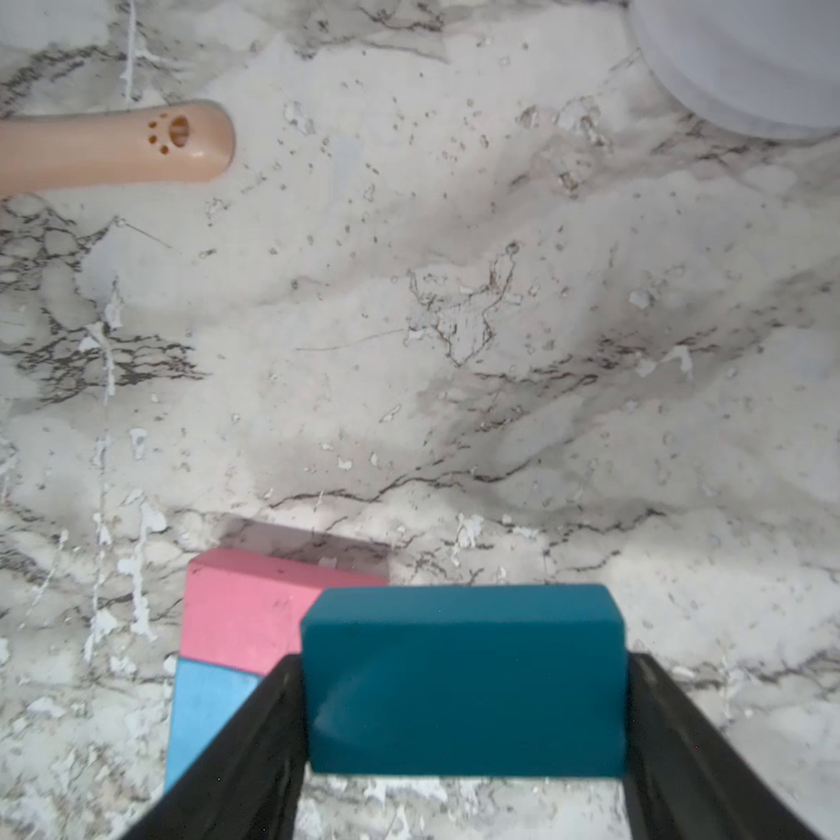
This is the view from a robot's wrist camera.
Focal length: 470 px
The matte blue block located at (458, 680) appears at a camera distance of 8.3cm.
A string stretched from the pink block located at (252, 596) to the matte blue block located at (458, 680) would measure 8.5cm.
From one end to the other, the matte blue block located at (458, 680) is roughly 5.7cm.
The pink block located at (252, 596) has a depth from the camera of 14.1cm.
